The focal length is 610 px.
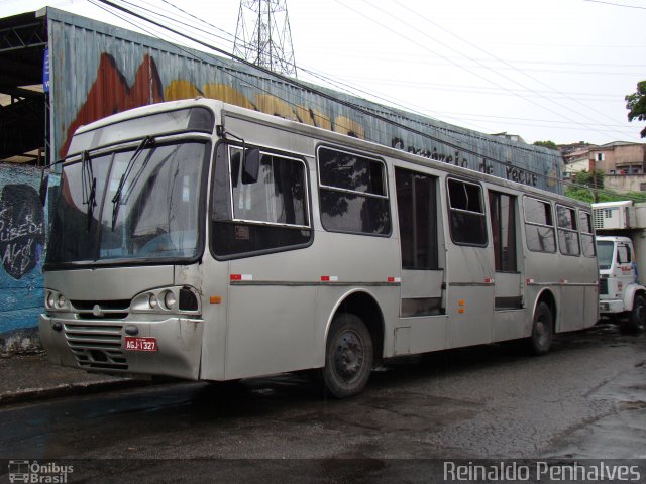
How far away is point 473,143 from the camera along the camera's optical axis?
21797 millimetres

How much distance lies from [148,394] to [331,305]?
2.77 metres

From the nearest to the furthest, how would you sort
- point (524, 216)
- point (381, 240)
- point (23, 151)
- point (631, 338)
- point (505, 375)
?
point (381, 240) < point (505, 375) < point (524, 216) < point (631, 338) < point (23, 151)

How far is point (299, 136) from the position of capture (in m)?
6.65

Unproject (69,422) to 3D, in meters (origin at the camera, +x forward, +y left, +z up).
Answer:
(6.11, 2.53, -1.81)

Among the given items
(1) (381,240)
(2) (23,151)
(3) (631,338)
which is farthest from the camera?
(2) (23,151)

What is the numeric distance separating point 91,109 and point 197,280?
7.00 metres

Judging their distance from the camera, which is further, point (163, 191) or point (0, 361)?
point (0, 361)

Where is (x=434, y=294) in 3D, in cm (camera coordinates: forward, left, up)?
(841, -153, -73)

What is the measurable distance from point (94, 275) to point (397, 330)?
12.0ft

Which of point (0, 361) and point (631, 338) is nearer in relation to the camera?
point (0, 361)

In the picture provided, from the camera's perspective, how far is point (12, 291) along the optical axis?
31.3 ft

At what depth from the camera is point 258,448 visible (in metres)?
5.08

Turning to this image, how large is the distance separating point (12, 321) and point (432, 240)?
6521 millimetres

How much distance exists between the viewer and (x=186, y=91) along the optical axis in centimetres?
1270

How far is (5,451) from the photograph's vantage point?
514 cm

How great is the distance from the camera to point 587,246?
43.1 ft

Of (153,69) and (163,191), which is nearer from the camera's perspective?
(163,191)

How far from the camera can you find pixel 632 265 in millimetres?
15930

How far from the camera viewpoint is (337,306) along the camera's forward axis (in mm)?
6754

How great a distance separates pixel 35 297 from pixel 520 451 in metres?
7.85

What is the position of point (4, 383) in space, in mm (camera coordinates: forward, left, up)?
(7656, 3974, -1770)

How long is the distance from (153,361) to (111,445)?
0.76 metres
